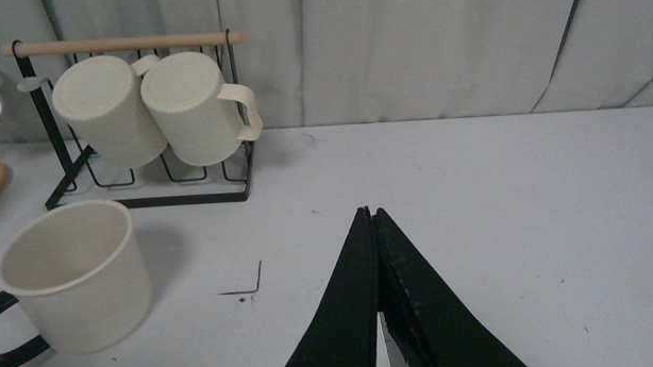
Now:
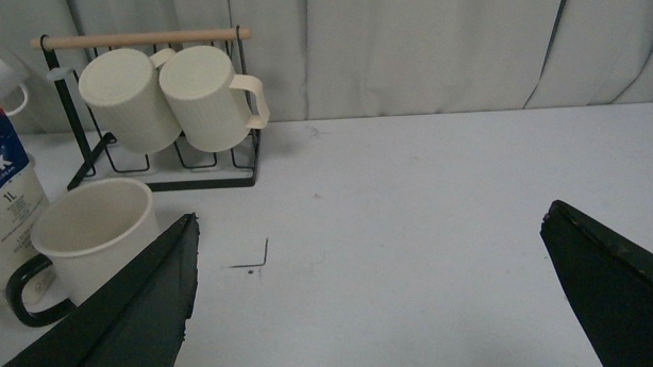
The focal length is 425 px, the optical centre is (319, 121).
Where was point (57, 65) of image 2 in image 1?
[32, 73]
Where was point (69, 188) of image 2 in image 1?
[47, 206]
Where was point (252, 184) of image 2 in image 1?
[245, 199]
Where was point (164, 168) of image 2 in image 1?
[150, 181]
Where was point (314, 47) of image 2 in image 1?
[310, 50]
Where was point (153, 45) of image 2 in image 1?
[137, 50]
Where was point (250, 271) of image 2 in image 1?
[241, 299]
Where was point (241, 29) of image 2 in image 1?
[231, 33]
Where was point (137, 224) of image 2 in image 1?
[114, 255]
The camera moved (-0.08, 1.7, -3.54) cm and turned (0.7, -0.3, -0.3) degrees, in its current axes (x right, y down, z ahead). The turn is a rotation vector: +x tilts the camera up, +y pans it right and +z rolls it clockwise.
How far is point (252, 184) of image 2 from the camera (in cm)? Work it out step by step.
In image 1: (245, 199)
Lens distortion: small
Corrected for the turn = (245, 199) rotated by (-0.7, 0.3, 0.3) degrees = (247, 204)
Shift in y = 204 - 184 = 20 px
Pixels from centre = 204 - 121 = 83 px
Depth = (focal length · move down - pixels from centre · move ahead) / shift = (425 · 1.7 - 83 · (-3.54)) / 20 = (722.5 - (-293.82)) / 20 = 1016.32 / 20 = 50.8 cm
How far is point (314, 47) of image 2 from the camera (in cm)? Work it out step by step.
In image 1: (310, 50)
Lens distortion: small
Corrected for the turn = (310, 50) rotated by (-0.7, 0.3, 0.3) degrees = (313, 55)
Shift in y = 55 - 47 = 8 px, too small to triangulate
Depth ≈ 56.1 cm
